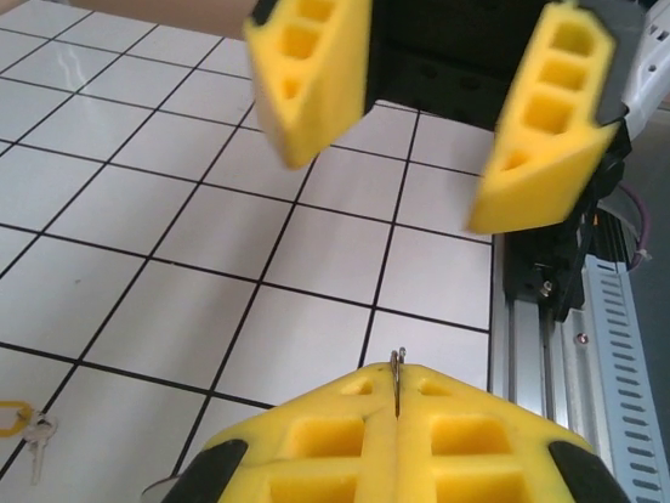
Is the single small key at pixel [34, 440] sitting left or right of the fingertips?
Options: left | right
left
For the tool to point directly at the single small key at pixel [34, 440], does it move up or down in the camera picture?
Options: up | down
down
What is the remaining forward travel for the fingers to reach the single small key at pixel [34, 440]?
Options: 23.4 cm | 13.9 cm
13.9 cm
